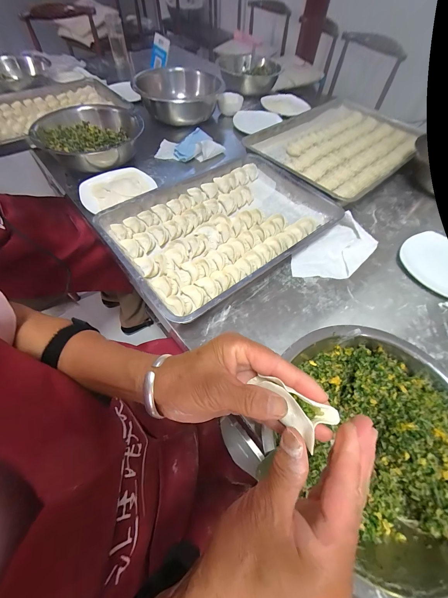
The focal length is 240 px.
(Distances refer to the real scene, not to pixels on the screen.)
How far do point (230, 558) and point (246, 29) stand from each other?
274.0 cm

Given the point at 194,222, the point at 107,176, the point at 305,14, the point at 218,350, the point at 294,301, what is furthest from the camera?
the point at 305,14

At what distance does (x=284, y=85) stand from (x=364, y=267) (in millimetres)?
1513

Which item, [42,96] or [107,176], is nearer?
[107,176]

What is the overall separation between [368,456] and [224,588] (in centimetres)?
12.3

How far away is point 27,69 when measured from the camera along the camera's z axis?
39.70 inches

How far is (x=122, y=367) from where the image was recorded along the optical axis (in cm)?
22.2

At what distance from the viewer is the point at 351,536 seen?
0.14 meters

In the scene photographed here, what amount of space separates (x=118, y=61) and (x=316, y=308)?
166.7 centimetres

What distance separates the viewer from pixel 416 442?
11.30 inches

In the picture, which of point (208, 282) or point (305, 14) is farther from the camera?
point (305, 14)

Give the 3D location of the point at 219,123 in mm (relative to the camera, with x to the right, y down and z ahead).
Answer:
(-18, -718, 996)

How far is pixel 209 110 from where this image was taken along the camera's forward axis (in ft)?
2.75

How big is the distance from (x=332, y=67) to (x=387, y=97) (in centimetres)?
49.3

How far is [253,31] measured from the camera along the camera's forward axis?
1.71 meters

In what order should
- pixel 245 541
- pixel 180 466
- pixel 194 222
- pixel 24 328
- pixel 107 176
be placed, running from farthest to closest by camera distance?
1. pixel 107 176
2. pixel 194 222
3. pixel 180 466
4. pixel 24 328
5. pixel 245 541

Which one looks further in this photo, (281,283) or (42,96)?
(42,96)

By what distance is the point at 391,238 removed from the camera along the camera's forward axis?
1.991 ft

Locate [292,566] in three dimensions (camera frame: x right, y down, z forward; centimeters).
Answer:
(3.8, 14.8, 13.5)

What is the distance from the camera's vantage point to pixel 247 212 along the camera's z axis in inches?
23.91

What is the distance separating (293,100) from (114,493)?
1299 mm

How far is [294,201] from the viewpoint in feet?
2.21

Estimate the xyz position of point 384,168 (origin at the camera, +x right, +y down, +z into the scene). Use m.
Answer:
(0.486, -0.396, 0.738)
